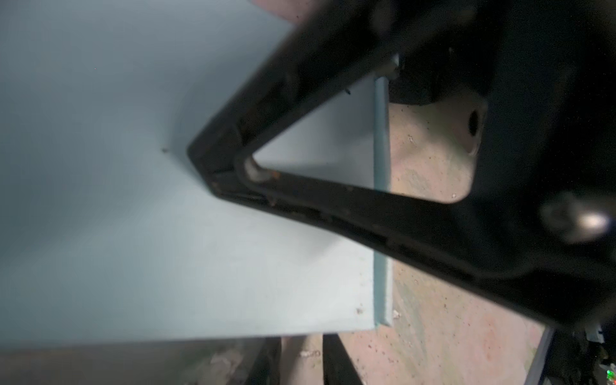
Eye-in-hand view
point (x=89, y=368) camera range = 2.8 inches
dist point (x=383, y=366) to point (x=89, y=368) = 5.2 inches
point (x=431, y=181) depth beyond point (x=383, y=366) = 2.0 inches
point (x=238, y=227) camera range = 2.5 inches
foreground pick, point (x=450, y=158) vs point (x=243, y=243) = point (x=243, y=243)
Distance (point (x=243, y=243), point (x=238, y=227)) = 0.2 inches
range to point (x=194, y=348) = 3.4 inches
real distance point (x=194, y=348) to point (x=431, y=181) = 7.3 inches
